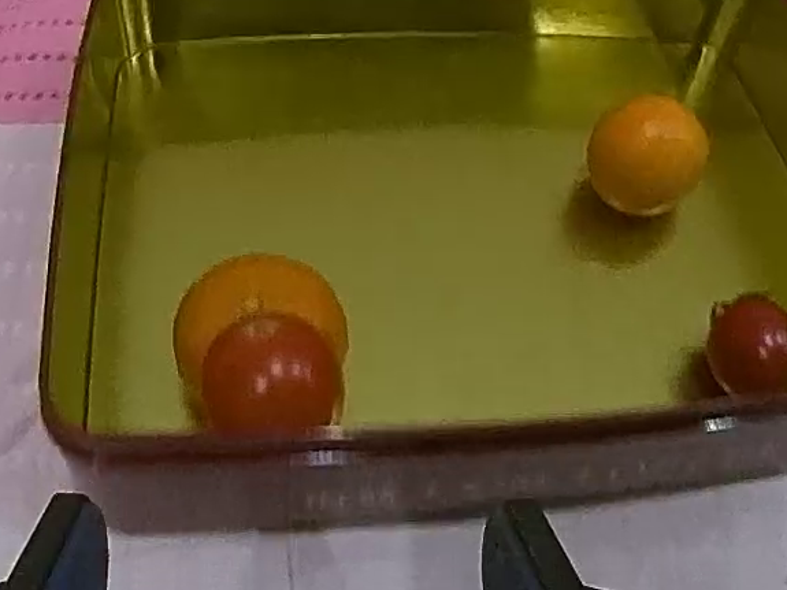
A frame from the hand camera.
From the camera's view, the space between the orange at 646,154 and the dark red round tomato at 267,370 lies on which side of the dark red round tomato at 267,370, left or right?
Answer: right
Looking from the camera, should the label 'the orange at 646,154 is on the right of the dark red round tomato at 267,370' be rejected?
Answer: no
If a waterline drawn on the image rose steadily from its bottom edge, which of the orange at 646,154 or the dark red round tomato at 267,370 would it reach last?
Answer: the orange
